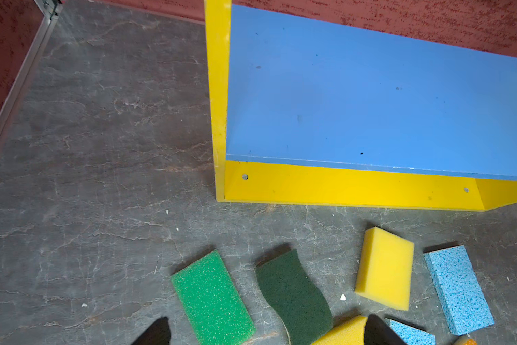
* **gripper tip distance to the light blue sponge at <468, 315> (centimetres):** 43.6
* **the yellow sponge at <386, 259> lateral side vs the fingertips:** right
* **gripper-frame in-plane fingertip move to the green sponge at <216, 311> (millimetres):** left by 65; down by 166
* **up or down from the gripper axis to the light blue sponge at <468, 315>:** down
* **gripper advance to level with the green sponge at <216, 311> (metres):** 0.139
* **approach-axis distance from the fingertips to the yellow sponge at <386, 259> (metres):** 0.210
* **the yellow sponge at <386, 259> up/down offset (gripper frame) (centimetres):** down by 14.9
